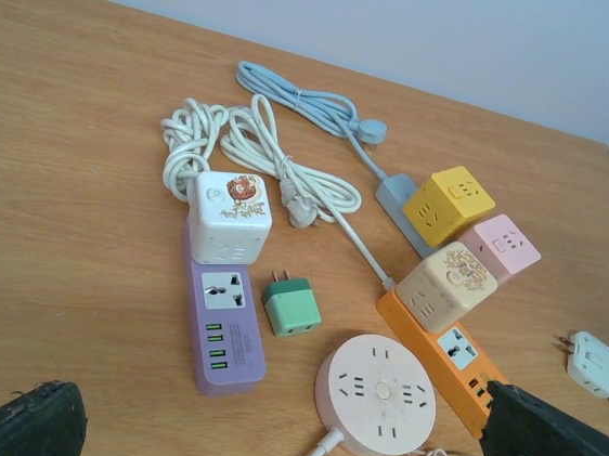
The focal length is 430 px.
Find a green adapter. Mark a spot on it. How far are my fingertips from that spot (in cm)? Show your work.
Where the fingertips would meet: pixel (281, 407), depth ≈ 9.5 cm
Green adapter: pixel (289, 303), depth ≈ 37.2 cm
Forward = object depth - fingertip depth = 37.2 - 9.5 = 27.7 cm
Right of the fingertips ≈ 0.9 cm
Down from the fingertips ≈ 0.7 cm
Straight-line distance = √(forward² + right² + down²) = √(27.7² + 0.9² + 0.7²) = 27.7 cm
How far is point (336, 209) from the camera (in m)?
0.459
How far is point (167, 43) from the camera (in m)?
0.560
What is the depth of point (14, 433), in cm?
7.2
